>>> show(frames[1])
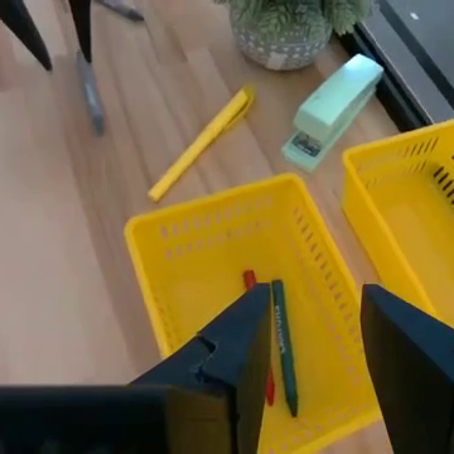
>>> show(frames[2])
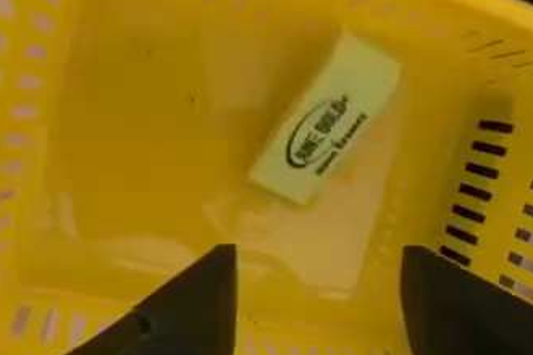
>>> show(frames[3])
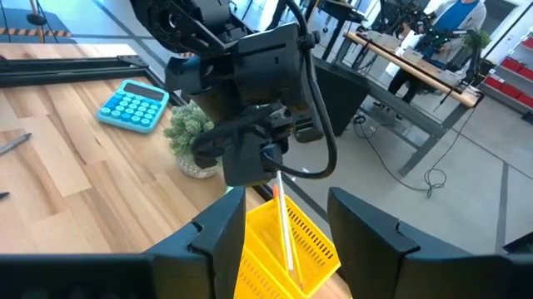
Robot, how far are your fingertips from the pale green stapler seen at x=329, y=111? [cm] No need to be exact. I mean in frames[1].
It's 22 centimetres.
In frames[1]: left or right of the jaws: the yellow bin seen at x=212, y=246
Should be left.
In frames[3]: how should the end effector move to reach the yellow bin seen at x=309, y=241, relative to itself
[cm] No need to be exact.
Estimate: 7 centimetres right, 26 centimetres down and 29 centimetres forward.
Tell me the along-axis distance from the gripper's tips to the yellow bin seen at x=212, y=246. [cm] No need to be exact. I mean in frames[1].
That'd be 17 centimetres.
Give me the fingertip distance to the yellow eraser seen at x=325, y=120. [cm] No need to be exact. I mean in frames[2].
Estimated at 5 centimetres.
